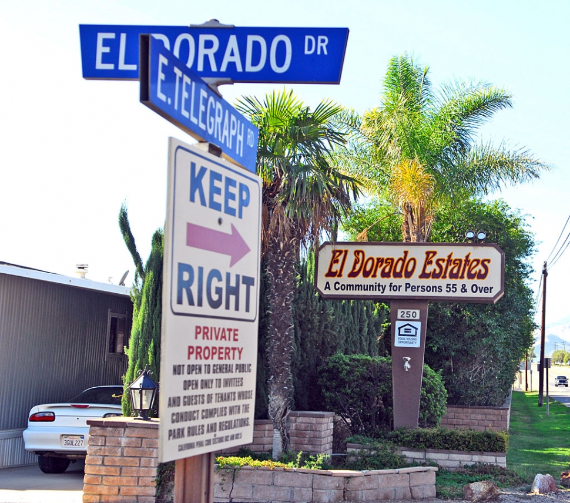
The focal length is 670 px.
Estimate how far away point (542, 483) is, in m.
9.492
